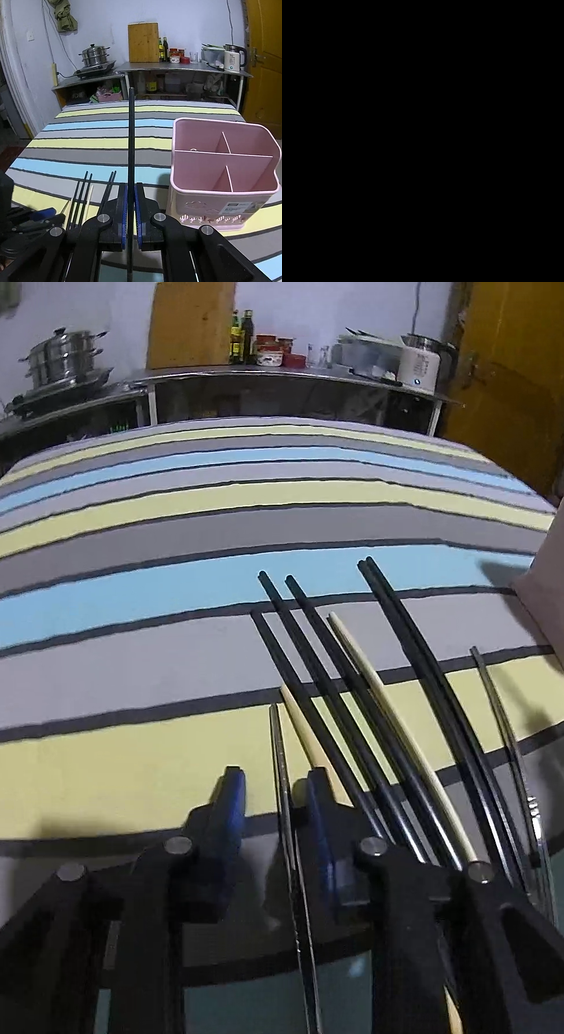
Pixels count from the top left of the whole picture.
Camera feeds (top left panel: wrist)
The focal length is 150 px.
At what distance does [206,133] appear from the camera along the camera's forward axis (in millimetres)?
206

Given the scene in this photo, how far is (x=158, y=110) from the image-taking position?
1.762 ft

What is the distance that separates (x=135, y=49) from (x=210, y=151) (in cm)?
151.9

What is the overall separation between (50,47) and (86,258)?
170.2 cm

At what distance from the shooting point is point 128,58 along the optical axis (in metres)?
1.49

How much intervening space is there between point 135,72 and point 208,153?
1.43 meters

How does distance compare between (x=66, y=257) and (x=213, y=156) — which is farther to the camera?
(x=213, y=156)

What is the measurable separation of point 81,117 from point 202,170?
50.5 centimetres

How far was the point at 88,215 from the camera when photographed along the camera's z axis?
0.24 m

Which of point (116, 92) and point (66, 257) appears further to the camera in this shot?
point (116, 92)

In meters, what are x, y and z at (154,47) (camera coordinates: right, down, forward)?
(0.152, -0.936, 1.326)

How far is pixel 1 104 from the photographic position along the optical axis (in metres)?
1.86

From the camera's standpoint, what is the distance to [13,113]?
1.48 metres

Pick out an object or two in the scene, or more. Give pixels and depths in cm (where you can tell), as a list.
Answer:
- yellow door [272,57]
- kettle [233,57]: 92.9 cm
- metal counter [179,67]: 113.9 cm
- striped tablecloth [80,141]: 42.9 cm
- steamer pot [95,55]: 121.3 cm
- pink utensil holder [224,171]: 17.4 cm

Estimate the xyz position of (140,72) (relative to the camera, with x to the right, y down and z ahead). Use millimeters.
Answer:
(4, -683, 1425)

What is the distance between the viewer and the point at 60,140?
447mm

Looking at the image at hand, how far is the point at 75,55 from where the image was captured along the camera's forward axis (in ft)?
4.89

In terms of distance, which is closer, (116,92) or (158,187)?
(158,187)
